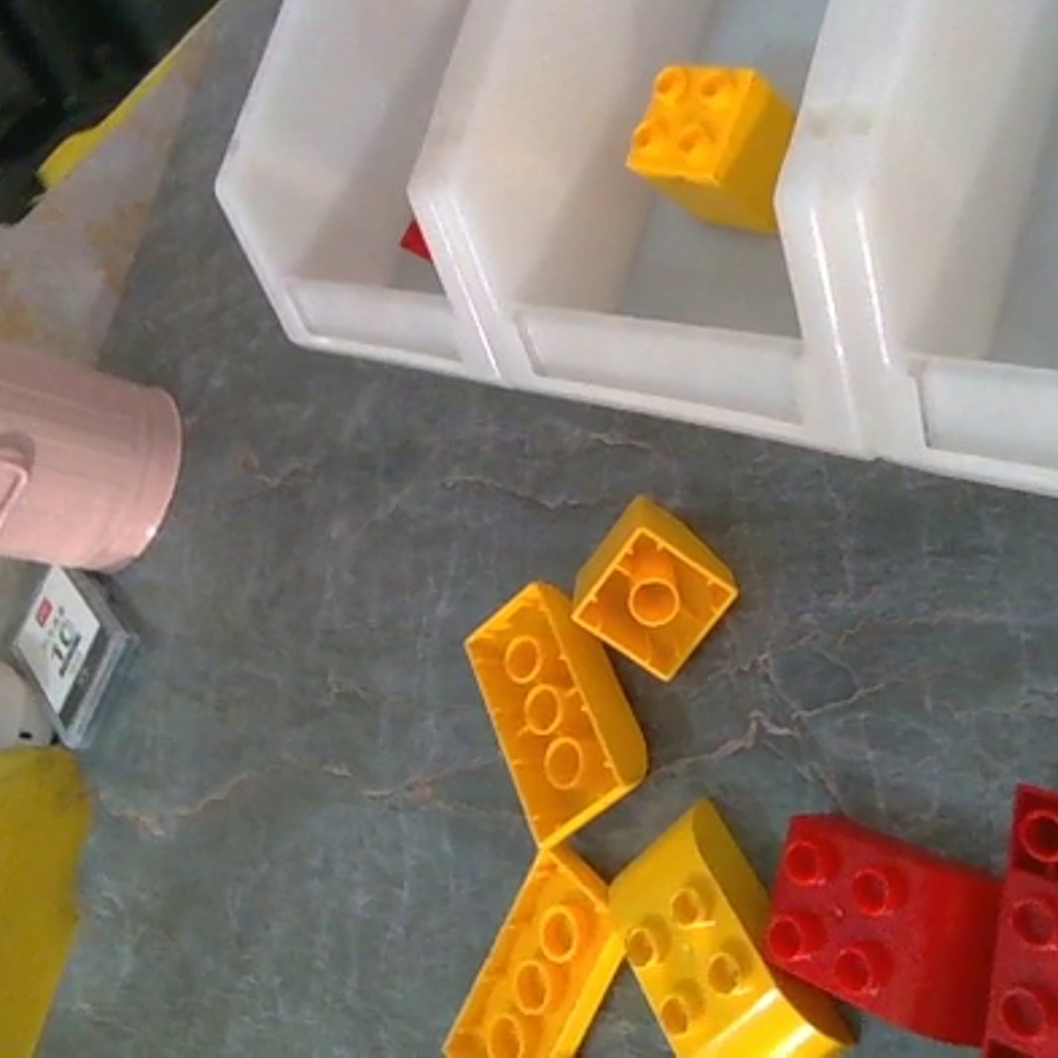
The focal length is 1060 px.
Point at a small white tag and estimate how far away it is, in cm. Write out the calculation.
Position in the image: (60, 628)
Opposite edges: (42, 698), (105, 579)
Apparent size = sqrt((105 - 42)**2 + (698 - 579)**2) = 135 px
Actual size ~ 5.9 cm
Distance from the camera = focal length * actual size / apparent size = 1060 * 5.9 / 135 = 46.3 cm
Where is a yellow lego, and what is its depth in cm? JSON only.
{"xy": [714, 141], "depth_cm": 27.8}
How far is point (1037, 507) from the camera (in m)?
0.241
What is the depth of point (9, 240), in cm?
59.9
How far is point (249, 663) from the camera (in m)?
0.406
